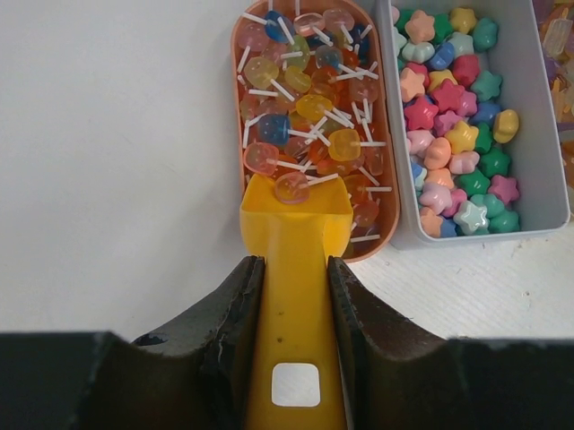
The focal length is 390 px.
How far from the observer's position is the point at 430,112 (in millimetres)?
279

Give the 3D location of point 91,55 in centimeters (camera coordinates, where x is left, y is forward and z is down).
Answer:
(15.5, 31.3, -12.6)

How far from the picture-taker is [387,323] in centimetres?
8.2

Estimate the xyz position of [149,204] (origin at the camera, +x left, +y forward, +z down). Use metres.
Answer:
(0.102, 0.294, -0.008)

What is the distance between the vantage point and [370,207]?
0.259 metres

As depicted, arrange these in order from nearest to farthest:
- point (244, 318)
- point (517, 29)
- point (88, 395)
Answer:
point (88, 395)
point (244, 318)
point (517, 29)

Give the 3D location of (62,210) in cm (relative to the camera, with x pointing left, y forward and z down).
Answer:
(16.7, 29.4, -0.4)

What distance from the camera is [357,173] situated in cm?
26.2

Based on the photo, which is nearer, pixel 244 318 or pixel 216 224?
pixel 244 318

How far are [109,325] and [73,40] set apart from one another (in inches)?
8.85

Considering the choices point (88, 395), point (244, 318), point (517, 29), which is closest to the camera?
point (88, 395)

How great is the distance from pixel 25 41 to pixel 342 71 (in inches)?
9.97

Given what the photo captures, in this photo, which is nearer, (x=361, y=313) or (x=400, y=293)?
(x=361, y=313)

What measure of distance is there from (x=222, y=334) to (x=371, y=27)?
254mm

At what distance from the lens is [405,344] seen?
68 mm

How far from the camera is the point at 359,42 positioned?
270mm

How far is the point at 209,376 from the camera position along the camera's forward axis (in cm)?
6.1

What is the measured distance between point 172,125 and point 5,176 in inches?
5.10

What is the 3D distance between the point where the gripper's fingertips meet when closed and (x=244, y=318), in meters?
0.062

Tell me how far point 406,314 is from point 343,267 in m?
0.179

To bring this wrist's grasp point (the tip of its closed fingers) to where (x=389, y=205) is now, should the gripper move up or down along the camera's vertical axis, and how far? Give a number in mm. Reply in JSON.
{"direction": "up", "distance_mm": 26}

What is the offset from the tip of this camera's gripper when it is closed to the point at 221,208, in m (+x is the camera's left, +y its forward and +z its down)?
(0.053, 0.145, -0.025)

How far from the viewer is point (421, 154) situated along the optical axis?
0.941 feet

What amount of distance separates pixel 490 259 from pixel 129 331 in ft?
0.887

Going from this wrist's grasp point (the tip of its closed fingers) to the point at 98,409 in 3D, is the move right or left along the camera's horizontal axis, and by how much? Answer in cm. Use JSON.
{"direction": "left", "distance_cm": 2.1}

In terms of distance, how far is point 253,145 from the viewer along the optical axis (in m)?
0.260
